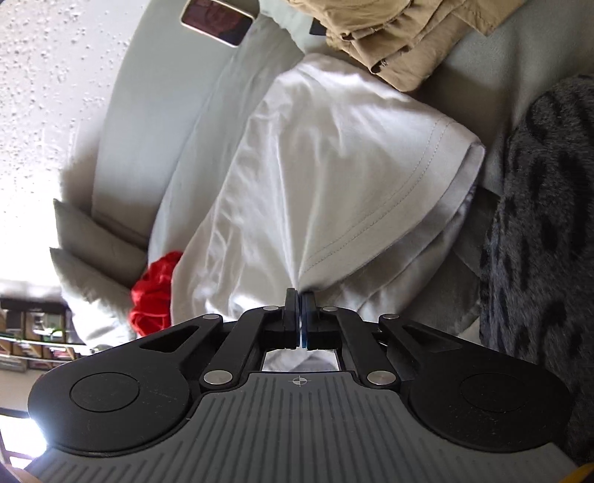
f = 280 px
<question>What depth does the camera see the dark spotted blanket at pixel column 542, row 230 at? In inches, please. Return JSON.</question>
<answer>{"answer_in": 2.3}</answer>
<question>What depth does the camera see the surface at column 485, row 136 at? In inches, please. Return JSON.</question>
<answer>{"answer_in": 4.3}</answer>
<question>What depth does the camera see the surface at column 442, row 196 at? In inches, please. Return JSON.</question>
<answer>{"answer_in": 4.3}</answer>
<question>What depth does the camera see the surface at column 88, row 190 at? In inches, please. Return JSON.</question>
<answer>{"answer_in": 33.3}</answer>
